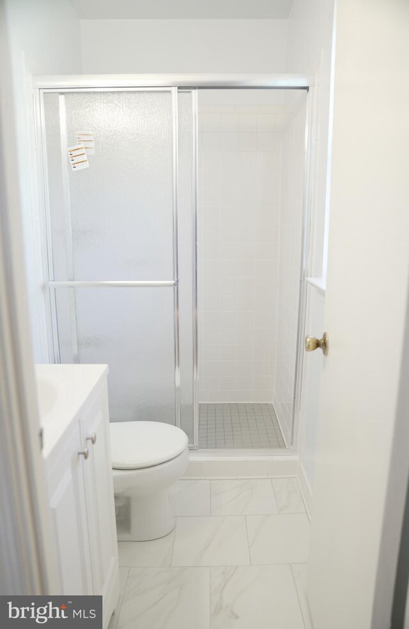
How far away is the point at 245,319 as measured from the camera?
10.8 feet

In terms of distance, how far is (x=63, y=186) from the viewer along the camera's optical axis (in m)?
2.21

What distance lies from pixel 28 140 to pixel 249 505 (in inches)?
80.9

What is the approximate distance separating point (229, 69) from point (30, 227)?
172 centimetres

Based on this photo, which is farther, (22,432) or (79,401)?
(79,401)

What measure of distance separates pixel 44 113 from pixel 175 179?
70cm

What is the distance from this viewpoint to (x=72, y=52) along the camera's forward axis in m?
2.72

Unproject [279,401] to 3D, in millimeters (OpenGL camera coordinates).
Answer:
(511, -592, -3051)

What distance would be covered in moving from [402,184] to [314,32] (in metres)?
1.76

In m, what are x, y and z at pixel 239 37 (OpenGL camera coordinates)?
(0.22, 1.78, -2.88)

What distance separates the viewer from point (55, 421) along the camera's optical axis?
1072 millimetres

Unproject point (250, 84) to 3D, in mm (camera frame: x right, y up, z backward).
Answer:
(218, 1083, -2109)

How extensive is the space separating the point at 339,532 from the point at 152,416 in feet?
4.58

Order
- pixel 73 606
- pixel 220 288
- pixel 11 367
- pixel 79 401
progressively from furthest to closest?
pixel 220 288 > pixel 79 401 > pixel 73 606 > pixel 11 367

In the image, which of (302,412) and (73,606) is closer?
(73,606)

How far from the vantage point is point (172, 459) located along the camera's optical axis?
1.89 meters

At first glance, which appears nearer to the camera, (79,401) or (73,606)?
(73,606)

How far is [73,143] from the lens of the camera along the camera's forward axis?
218cm

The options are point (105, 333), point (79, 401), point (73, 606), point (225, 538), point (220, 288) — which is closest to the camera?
point (73, 606)

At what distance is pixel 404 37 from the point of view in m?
0.75

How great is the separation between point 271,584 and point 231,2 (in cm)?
303

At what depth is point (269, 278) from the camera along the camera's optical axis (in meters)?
3.21

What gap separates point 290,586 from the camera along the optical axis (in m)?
1.68
